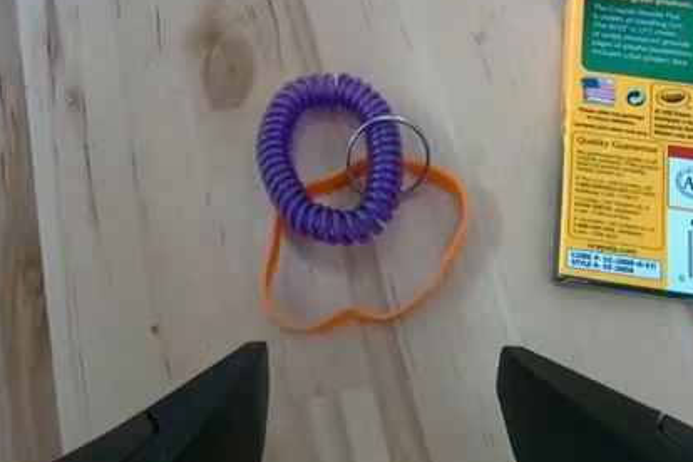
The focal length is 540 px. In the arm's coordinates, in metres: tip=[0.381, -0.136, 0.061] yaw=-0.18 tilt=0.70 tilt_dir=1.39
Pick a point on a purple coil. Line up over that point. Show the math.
Purple coil: pixel (323, 92)
Going straight down, the gripper lands at: (373, 407)
Error right in the picture: about -0.014 m
Error up in the picture: about 0.091 m
Picture right, in the arm's axes = (cos(yaw), sin(yaw)) = (cos(-0.18), sin(-0.18)) = (0.984, -0.179)
Picture up, in the arm's axes = (-sin(yaw), cos(yaw)) = (0.179, 0.984)
Move = error right * picture right + error up * picture up = -0.014 * (0.984, -0.179) + 0.091 * (0.179, 0.984) = (0.003, 0.092) m
Goal = tip + move = (0.381, -0.136) + (0.003, 0.092) = (0.384, -0.044) m
Distance to move = sqrt(0.003^2 + 0.092^2) = 0.092 m
Lined up before the move (within 0.02 m)? 0.092 >= 0.02, so no
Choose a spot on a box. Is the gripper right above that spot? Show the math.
Box: pixel (685, 184)
Going straight down, the gripper lands at: (373, 407)
Error right in the picture: about 0.090 m
Error up in the picture: about 0.060 m
Picture right, in the arm's axes = (cos(yaw), sin(yaw)) = (cos(-0.18), sin(-0.18)) = (0.984, -0.179)
Picture up, in the arm's axes = (-sin(yaw), cos(yaw)) = (0.179, 0.984)
Move = error right * picture right + error up * picture up = 0.090 * (0.984, -0.179) + 0.060 * (0.179, 0.984) = (0.099, 0.043) m
Goal = tip + move = (0.381, -0.136) + (0.099, 0.043) = (0.480, -0.093) m
Distance to move = sqrt(0.099^2 + 0.043^2) = 0.108 m
Lined up (within 0.02 m)? 0.108 >= 0.02, so no
